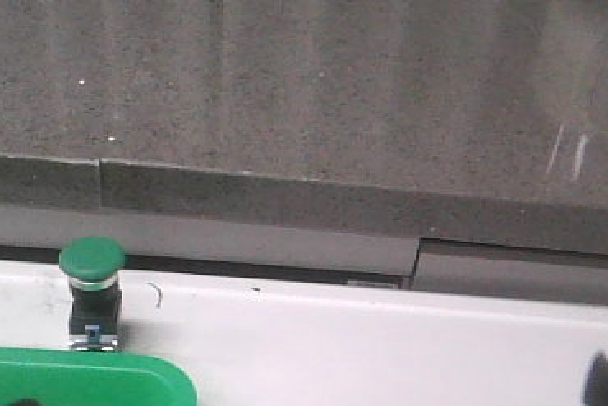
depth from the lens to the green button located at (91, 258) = 48 centimeters.
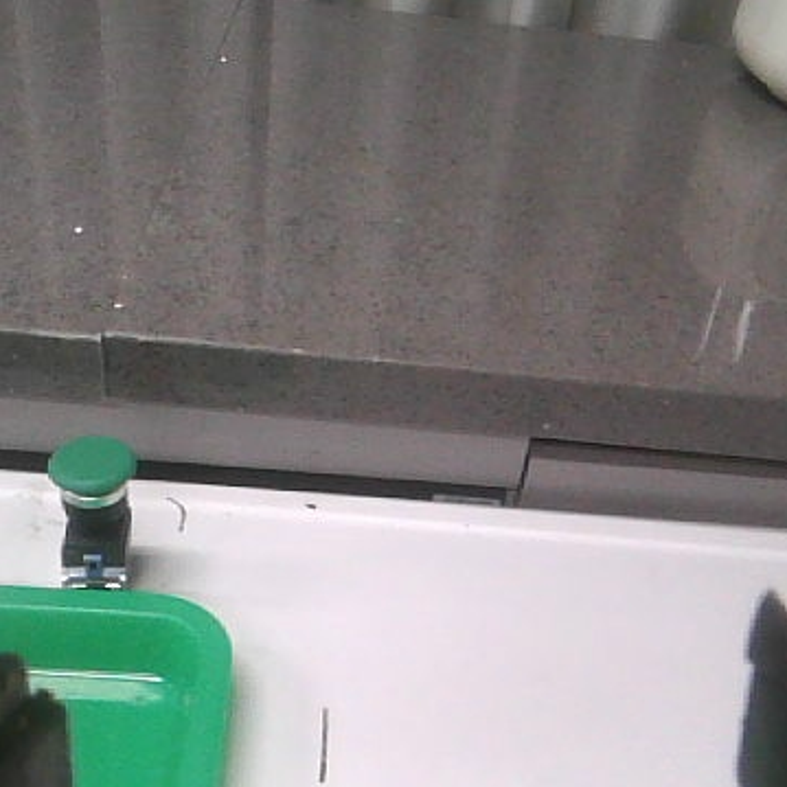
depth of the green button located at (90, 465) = 48 centimeters.
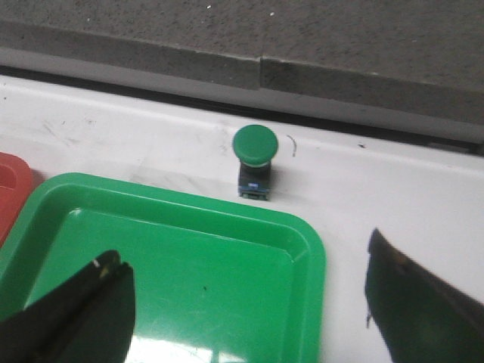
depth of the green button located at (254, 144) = 30 centimeters.
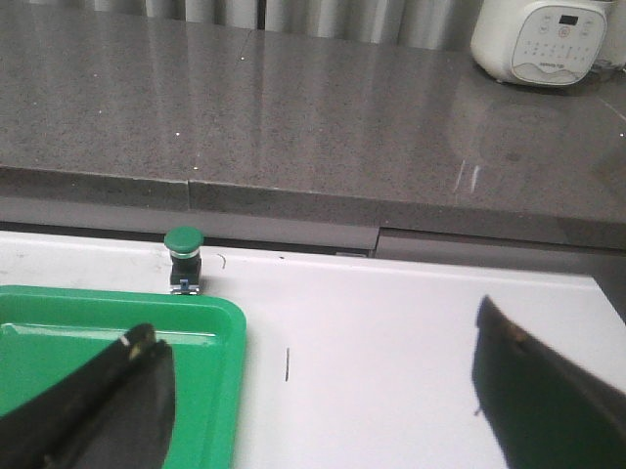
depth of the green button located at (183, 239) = 48 centimeters.
